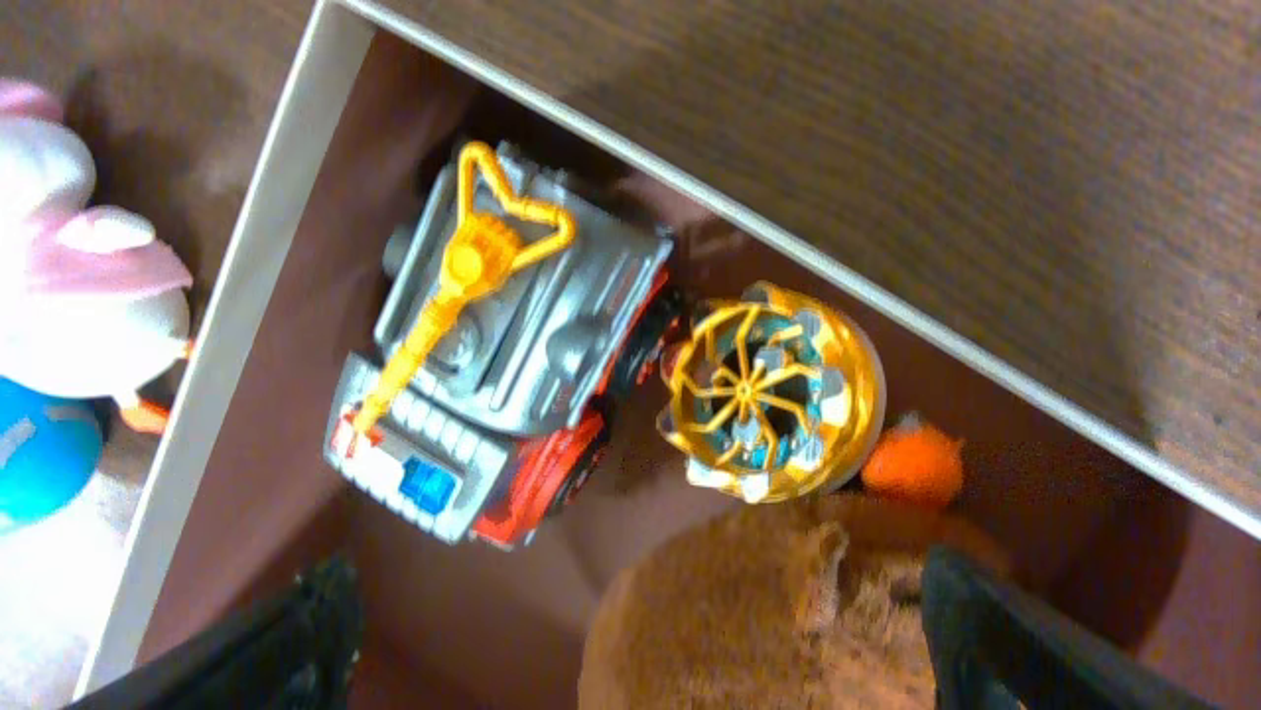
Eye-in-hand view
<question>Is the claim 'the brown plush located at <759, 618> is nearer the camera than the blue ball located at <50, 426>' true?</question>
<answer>yes</answer>
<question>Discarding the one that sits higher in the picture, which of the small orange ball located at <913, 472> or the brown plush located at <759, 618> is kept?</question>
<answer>the brown plush</answer>
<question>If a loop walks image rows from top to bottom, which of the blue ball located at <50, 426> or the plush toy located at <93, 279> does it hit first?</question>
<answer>the plush toy</answer>
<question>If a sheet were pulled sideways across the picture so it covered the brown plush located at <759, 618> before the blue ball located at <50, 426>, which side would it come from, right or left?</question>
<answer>right</answer>
